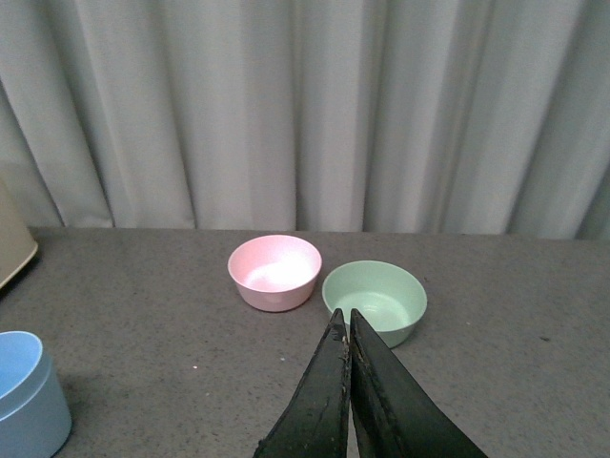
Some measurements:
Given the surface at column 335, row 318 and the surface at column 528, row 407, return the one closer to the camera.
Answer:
The surface at column 335, row 318, I think.
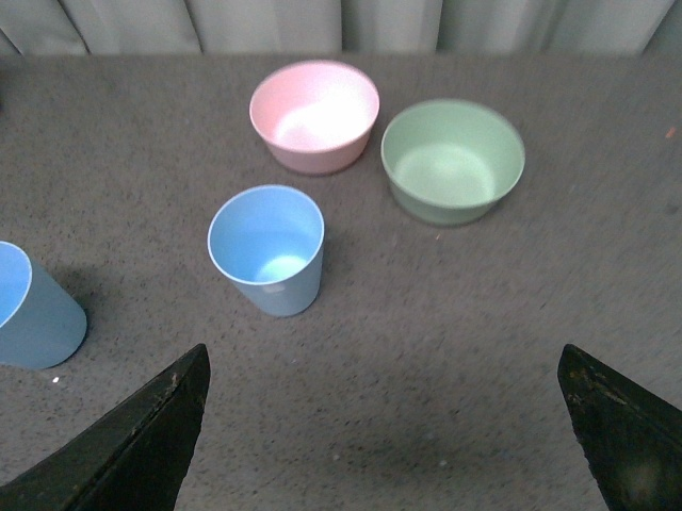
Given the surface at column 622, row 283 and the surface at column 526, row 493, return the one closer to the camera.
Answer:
The surface at column 526, row 493, I think.
